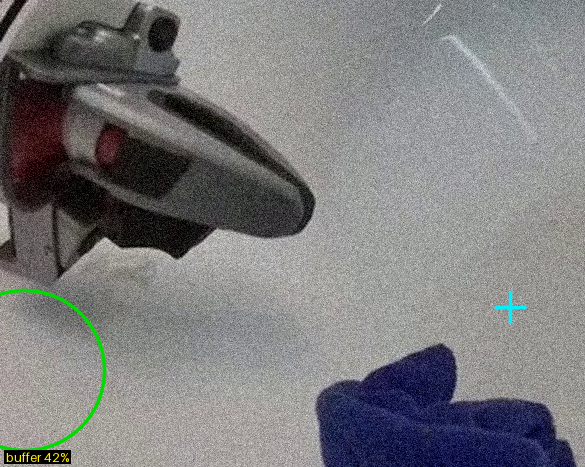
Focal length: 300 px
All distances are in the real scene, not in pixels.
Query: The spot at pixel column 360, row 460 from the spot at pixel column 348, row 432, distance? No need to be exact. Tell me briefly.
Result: Just about 1 centimetre.
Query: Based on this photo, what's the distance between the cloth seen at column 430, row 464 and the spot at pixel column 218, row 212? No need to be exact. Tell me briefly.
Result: 11 centimetres
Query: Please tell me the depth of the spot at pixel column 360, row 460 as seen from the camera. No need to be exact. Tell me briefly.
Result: It's 7 centimetres away.
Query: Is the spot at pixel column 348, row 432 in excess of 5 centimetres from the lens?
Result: Yep
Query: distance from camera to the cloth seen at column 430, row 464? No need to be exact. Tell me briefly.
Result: It's roughly 6 centimetres from the lens.
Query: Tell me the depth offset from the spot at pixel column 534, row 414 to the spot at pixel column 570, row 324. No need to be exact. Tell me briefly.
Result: By about 3 centimetres.
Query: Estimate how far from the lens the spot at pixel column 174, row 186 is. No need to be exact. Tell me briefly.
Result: About 12 centimetres from the camera.
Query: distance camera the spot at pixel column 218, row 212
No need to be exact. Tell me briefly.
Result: I'd estimate 12 centimetres.
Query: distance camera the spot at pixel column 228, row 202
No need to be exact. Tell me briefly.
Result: That's 12 centimetres.
